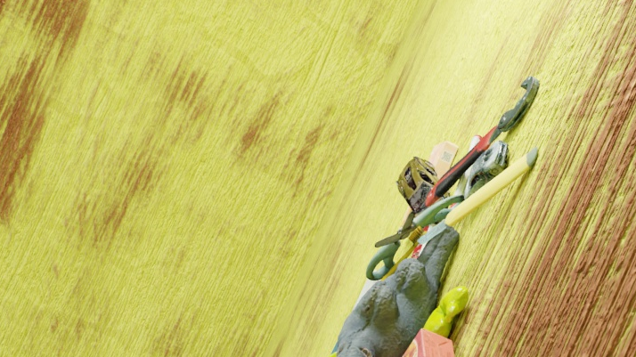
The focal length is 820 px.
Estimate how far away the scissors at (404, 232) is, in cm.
114.0
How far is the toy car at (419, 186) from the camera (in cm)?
132.5
